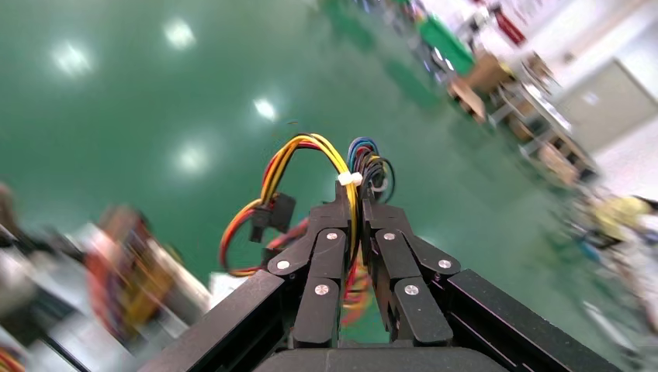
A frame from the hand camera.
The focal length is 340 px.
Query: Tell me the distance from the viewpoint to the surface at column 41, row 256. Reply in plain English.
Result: 14.4 in.
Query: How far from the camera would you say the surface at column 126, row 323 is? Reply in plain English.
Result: It's roughly 14.1 in from the lens.
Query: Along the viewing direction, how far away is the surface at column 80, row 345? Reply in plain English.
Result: Roughly 13.5 in from the viewpoint.
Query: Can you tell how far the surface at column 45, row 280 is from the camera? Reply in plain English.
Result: It's about 14.0 in away.
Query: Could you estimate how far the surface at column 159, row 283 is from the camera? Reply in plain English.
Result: Depth: 15.3 in.
